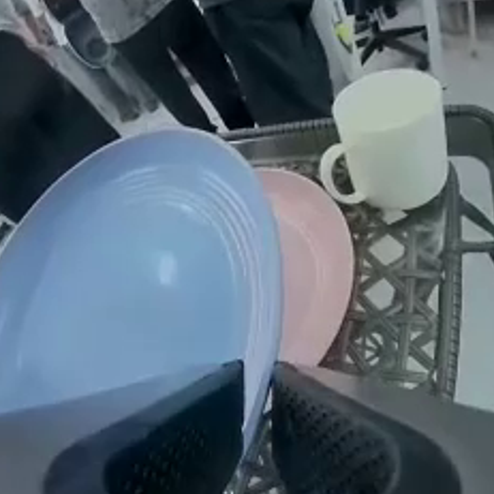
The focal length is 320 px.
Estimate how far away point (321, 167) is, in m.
0.23
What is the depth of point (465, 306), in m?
0.20
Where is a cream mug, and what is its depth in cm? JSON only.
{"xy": [392, 140], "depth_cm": 21.1}
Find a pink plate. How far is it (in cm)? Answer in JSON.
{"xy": [311, 266], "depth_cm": 25.1}
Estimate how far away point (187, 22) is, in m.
1.10
